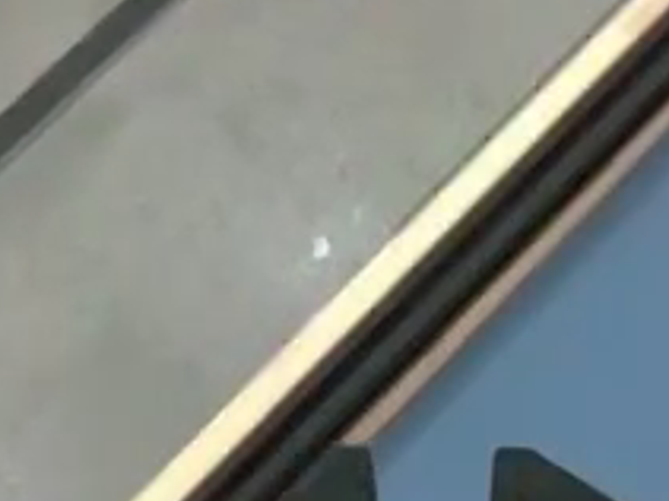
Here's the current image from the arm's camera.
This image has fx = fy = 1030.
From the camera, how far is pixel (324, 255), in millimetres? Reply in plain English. In this image, the depth of pixel (324, 255) is roughly 1319 millimetres.
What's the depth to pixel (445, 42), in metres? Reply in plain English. Pixel (445, 42) appears at a camera distance of 1.416 metres.
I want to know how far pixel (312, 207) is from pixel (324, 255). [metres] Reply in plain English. Straight-line distance, pixel (312, 207) to pixel (324, 255): 0.076 metres.
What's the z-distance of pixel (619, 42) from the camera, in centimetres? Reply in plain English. Pixel (619, 42) lies at roughly 38.0 centimetres from the camera.
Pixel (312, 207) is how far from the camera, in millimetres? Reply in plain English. Pixel (312, 207) is at a depth of 1359 millimetres.
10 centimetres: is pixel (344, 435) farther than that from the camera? yep
